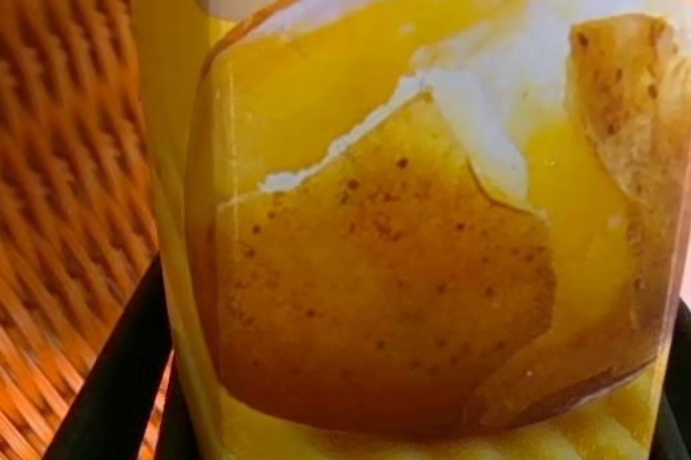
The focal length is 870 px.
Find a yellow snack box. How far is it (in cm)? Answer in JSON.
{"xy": [430, 0], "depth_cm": 6.7}
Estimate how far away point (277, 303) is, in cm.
7.7
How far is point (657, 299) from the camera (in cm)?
7.9
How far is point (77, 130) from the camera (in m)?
0.177
